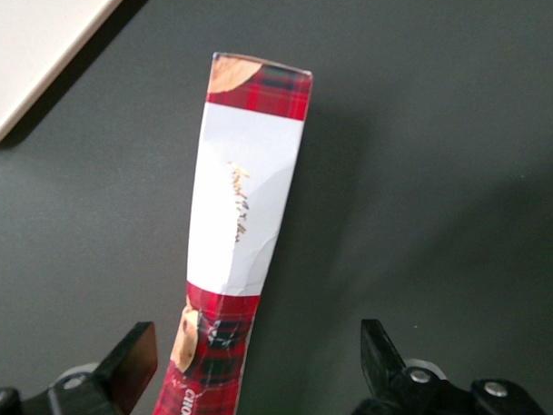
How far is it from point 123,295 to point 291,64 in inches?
7.01

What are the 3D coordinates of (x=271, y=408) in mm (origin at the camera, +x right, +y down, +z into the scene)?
(-4, 134, 233)

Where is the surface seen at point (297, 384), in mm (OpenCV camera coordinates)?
(14, 117, 230)

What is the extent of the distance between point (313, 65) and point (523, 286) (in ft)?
0.609

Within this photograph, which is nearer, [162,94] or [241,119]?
[241,119]

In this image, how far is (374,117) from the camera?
206mm

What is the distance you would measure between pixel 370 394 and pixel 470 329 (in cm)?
7.7

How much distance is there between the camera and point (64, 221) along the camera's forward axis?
22.4 cm

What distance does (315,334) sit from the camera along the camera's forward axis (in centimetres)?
22.5

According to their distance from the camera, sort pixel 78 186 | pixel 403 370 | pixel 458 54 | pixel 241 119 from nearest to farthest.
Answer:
pixel 403 370, pixel 241 119, pixel 458 54, pixel 78 186

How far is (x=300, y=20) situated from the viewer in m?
0.202

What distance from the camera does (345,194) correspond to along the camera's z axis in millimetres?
213

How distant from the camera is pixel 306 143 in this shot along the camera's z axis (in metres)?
0.211

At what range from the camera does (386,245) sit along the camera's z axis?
21.5 cm

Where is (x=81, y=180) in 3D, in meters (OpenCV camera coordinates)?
(-0.122, -0.017, 0.220)

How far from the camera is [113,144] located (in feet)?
0.710

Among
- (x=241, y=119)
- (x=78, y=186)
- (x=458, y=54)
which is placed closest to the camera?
(x=241, y=119)

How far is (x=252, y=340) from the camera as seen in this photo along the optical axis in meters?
0.229

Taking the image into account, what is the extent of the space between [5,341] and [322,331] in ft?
0.686

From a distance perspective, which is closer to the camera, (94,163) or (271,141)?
(271,141)

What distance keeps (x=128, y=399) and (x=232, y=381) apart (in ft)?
0.197

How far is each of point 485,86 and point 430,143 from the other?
4.4 centimetres

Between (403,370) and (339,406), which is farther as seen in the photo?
(339,406)
